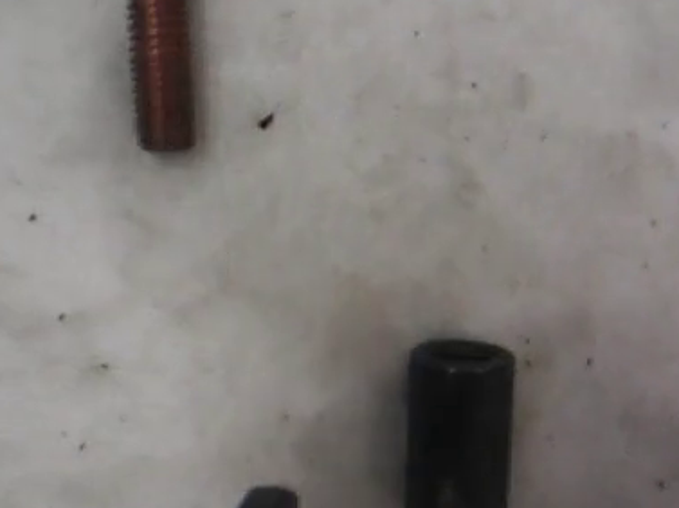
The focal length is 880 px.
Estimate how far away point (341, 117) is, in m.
0.146
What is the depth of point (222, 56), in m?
0.142
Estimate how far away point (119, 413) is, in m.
0.151
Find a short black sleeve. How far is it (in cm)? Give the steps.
Location: (458, 429)
Opposite edges: (408, 438), (510, 440)
Span in pixels = √((510 - 408)² + (440 - 438)²) = 102 px
Actual span ≈ 1.7 cm
Distance from the camera = focal length · actual span / span in pixels = 880 · 1.7 / 102 = 14.7 cm
